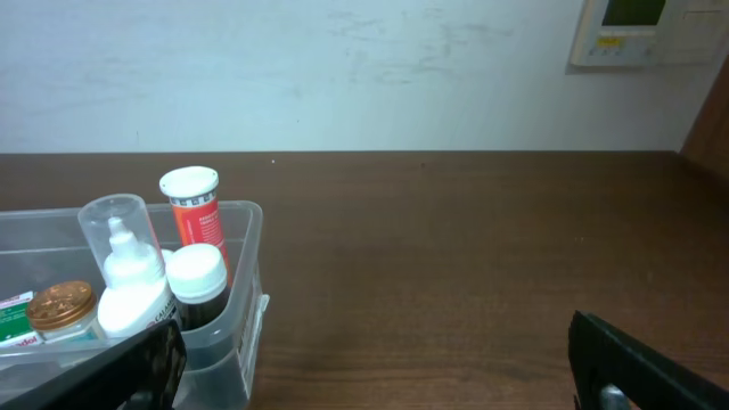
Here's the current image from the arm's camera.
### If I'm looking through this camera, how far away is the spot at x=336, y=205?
47.6 centimeters

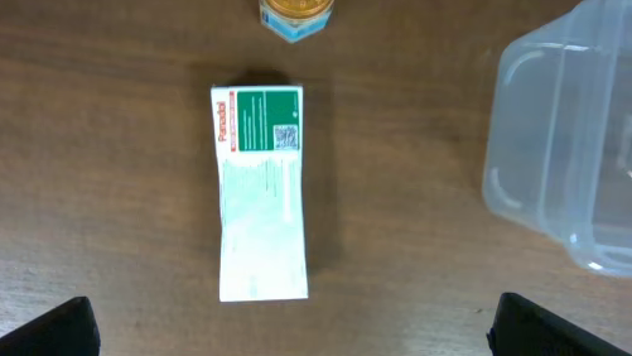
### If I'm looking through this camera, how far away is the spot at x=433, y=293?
27.3 centimeters

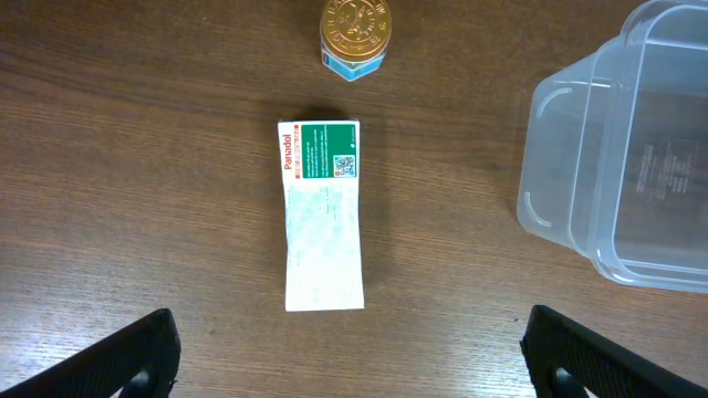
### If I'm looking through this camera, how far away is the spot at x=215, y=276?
25.4 centimeters

